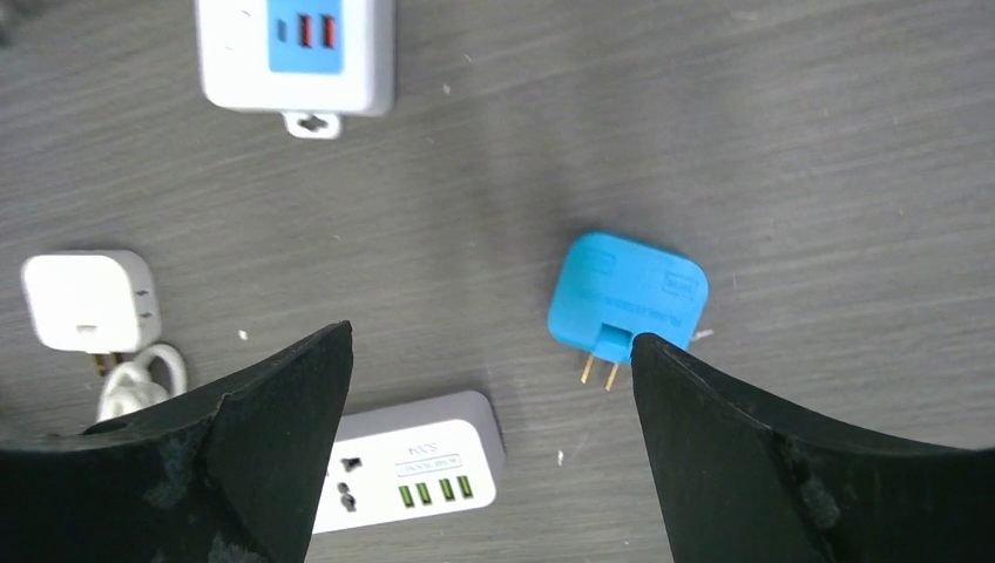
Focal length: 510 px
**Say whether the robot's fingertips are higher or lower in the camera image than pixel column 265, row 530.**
higher

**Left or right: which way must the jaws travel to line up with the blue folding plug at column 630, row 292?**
right

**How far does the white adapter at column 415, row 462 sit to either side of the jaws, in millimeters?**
left 38 mm

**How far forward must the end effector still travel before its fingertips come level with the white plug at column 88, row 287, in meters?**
0.086 m

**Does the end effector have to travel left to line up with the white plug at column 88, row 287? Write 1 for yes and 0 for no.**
1

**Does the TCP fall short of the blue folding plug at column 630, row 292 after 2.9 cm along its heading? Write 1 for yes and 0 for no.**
1

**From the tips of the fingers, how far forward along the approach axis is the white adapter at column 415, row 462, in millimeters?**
8 mm

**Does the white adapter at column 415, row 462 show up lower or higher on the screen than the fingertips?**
lower

